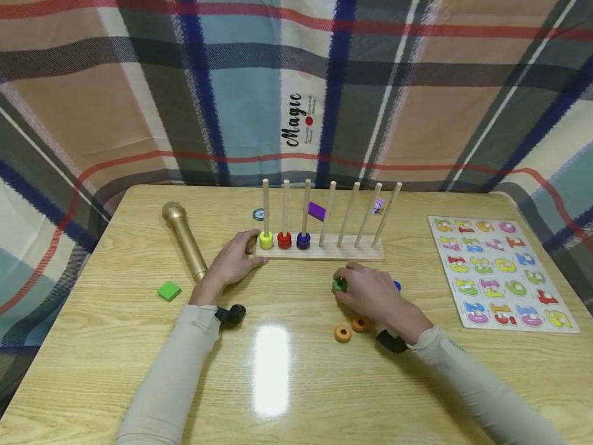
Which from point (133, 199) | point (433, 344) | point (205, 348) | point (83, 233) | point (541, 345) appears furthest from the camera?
point (133, 199)

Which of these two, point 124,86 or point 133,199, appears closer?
point 124,86

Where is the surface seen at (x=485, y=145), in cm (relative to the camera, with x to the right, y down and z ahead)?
(41.9, -19.0, 64.1)

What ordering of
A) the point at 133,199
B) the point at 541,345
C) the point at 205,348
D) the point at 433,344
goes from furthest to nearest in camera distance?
the point at 133,199 → the point at 541,345 → the point at 205,348 → the point at 433,344

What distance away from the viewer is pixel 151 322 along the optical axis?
0.52m

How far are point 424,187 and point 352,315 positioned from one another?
438 millimetres

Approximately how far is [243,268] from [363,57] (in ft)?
1.49

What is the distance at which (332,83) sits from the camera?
0.53 metres

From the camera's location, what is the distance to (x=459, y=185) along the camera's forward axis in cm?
74.8

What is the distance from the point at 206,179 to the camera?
76.3 cm

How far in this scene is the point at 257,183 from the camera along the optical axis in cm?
76.9

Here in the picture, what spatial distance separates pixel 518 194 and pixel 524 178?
0.07m

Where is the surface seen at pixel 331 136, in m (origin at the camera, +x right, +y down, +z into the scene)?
(0.077, -0.211, 0.644)

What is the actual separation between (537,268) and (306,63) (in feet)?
2.13

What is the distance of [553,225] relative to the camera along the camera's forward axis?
622 millimetres

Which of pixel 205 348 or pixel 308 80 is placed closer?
pixel 205 348

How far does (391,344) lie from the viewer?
0.46 meters

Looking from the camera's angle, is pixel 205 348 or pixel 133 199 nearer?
pixel 205 348

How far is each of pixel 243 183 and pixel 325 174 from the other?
21.4 cm

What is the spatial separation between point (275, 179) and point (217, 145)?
0.553 feet

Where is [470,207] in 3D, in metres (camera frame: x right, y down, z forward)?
(0.442, -0.043, 0.733)

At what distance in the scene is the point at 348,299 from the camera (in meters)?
0.50

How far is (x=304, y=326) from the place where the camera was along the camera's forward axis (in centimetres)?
52.9
